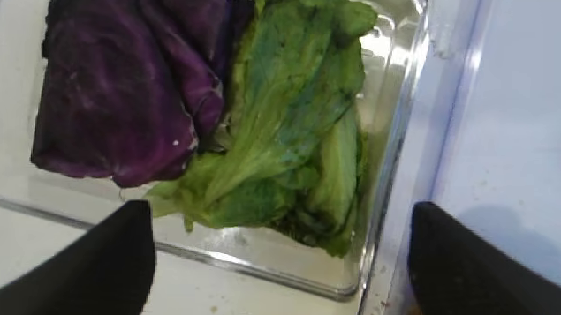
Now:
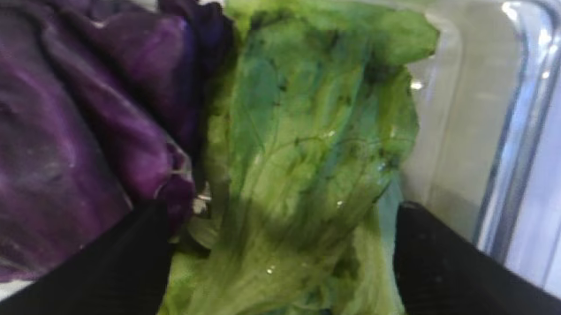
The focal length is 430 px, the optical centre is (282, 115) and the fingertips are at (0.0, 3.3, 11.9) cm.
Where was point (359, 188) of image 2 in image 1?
[325, 110]
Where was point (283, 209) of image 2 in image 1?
[278, 116]
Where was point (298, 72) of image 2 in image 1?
[292, 34]
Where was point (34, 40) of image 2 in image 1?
[134, 2]
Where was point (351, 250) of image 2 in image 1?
[319, 156]
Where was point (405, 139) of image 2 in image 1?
[357, 81]
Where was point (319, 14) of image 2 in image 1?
out of view
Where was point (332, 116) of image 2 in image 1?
[311, 61]
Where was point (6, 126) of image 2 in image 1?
[113, 54]
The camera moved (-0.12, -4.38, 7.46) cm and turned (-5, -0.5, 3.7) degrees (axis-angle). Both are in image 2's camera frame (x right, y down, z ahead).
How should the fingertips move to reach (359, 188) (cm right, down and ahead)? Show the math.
In image 1: (325, 110)
Lens distortion: small
With the camera's turn undone = (325, 110) rotated by (5, 0.5, -3.7) degrees = (327, 69)
Disparity in y = 69 - 188 = -119 px
Pixels from centre = 69 - 115 = -46 px
Depth = (focal length · move down - pixels from centre · move ahead) / disparity = (430 · (-4.38) - (-46) · 7.46) / (-119) = (-1883.4 - (-343.16)) / (-119) = -1540.24 / (-119) = 12.9 cm
Right of the camera = (x - centre x) · depth / focal length = (359 - 282) · 12.9 / 430 = 2.3 cm
Down from the camera = (y - centre y) · depth / focal length = (188 - 115) · 12.9 / 430 = 2.2 cm
Offset = (right, down, depth) - fingertips = (2.3, 2.2, 12.9) - (0.0, 3.3, 11.9) = (2.3, -1.1, 1.0) cm
Between the fingers? maybe
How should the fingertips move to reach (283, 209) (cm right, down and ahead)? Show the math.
In image 1: (278, 116)
Lens distortion: small
With the camera's turn undone = (278, 116) rotated by (5, 0.5, -3.7) degrees = (281, 79)
Disparity in y = 79 - 209 = -130 px
Pixels from centre = 79 - 115 = -36 px
Depth = (focal length · move down - pixels from centre · move ahead) / disparity = (430 · (-4.38) - (-36) · 7.46) / (-130) = (-1883.4 - (-268.56)) / (-130) = -1614.84 / (-130) = 12.4 cm
Right of the camera = (x - centre x) · depth / focal length = (283 - 282) · 12.4 / 430 = 0.0 cm
Down from the camera = (y - centre y) · depth / focal length = (209 - 115) · 12.4 / 430 = 2.7 cm
Offset = (right, down, depth) - fingertips = (0.0, 2.7, 12.4) - (0.0, 3.3, 11.9) = (0.0, -0.6, 0.5) cm
Between the fingers? maybe
